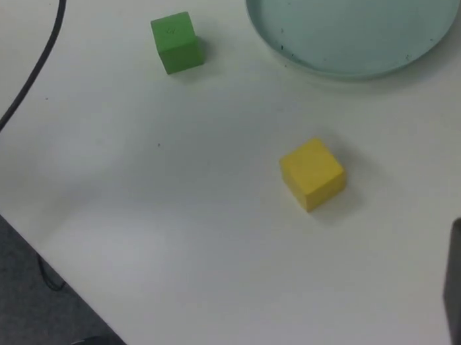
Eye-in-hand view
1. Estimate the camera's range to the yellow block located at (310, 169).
Looks like 436 millimeters.
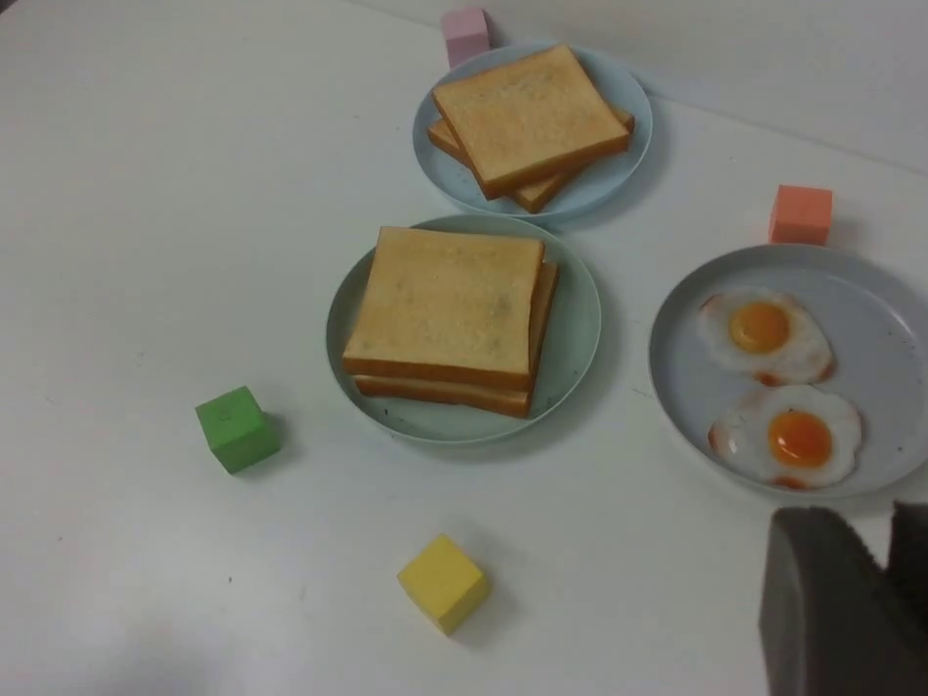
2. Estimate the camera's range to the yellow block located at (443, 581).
Looks like 485 millimeters.
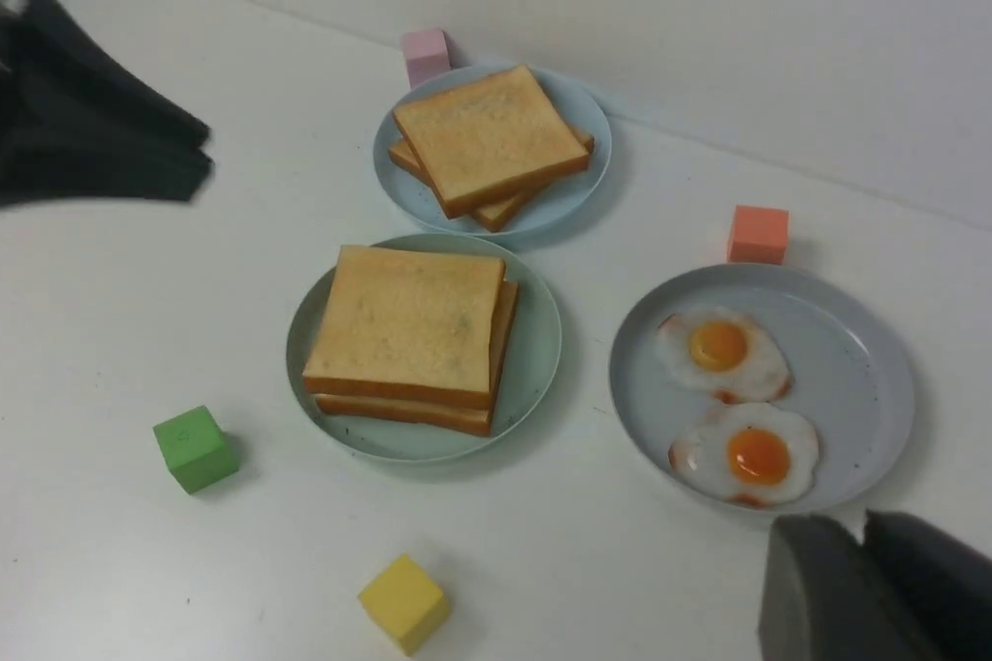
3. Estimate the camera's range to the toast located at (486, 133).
Looks like 679 millimeters.
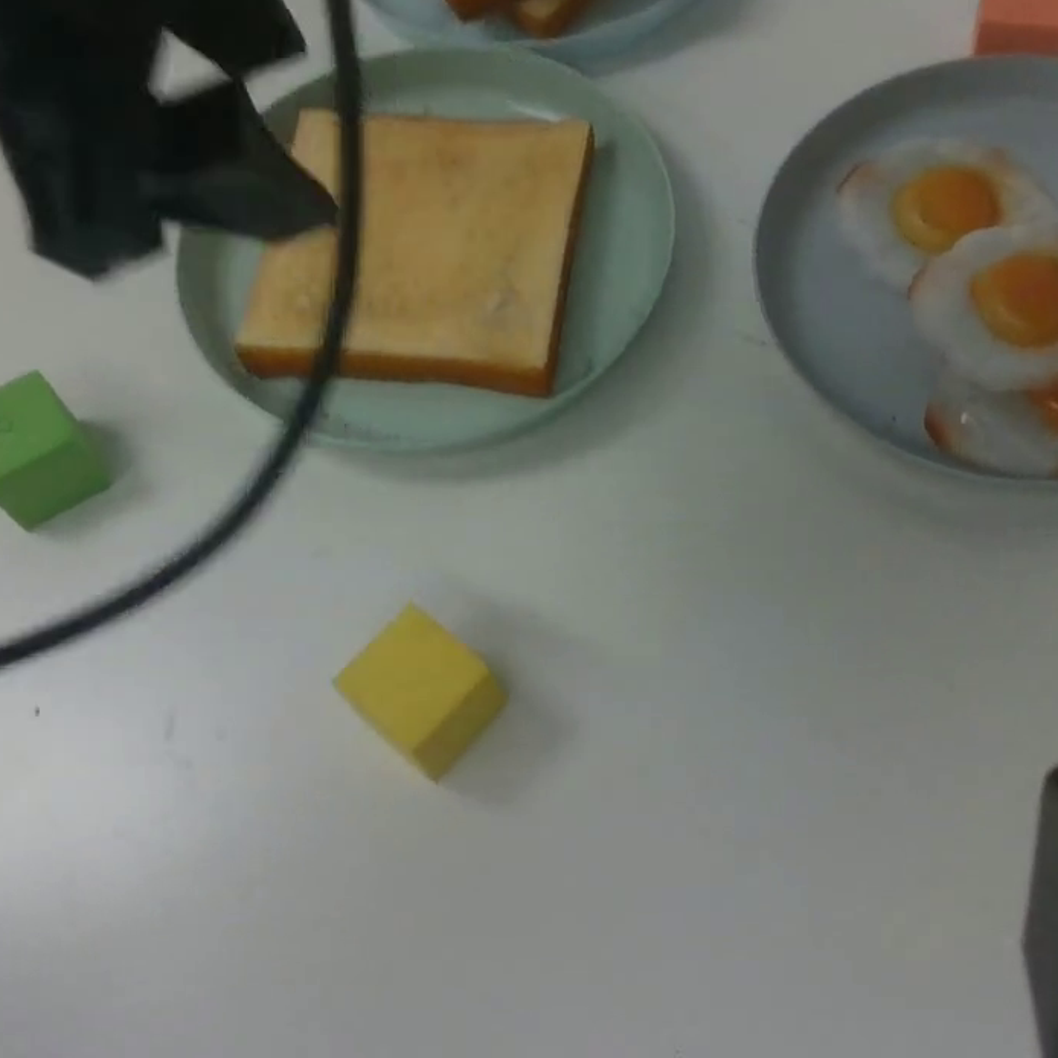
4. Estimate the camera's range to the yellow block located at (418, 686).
Looks like 416 millimeters.
